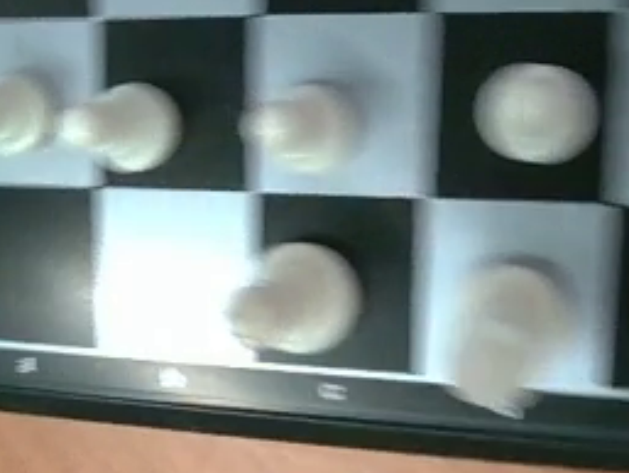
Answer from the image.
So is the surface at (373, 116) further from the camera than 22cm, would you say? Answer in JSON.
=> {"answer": false}
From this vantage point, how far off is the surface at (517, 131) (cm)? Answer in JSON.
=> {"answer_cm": 15.9}
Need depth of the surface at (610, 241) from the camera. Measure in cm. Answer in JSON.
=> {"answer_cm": 16.0}
